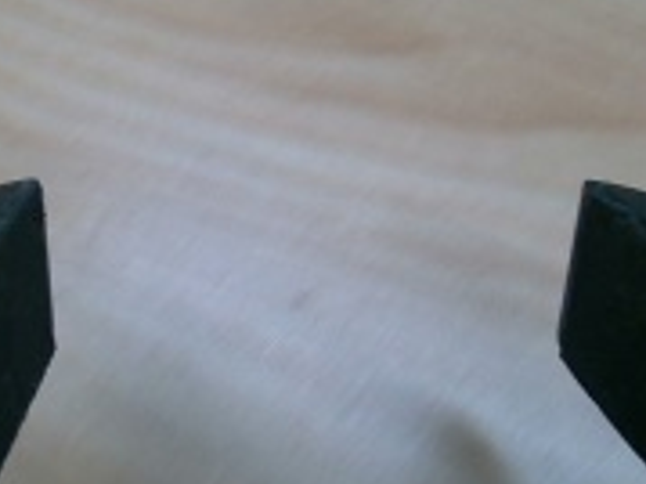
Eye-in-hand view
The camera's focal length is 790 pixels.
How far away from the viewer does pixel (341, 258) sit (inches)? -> 5.4 inches
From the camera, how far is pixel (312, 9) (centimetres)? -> 16.9 centimetres
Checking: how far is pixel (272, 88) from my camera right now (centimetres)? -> 15.6 centimetres
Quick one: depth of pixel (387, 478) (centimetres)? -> 11.8 centimetres
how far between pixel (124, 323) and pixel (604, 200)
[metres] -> 0.075 metres
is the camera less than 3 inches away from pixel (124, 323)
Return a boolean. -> false
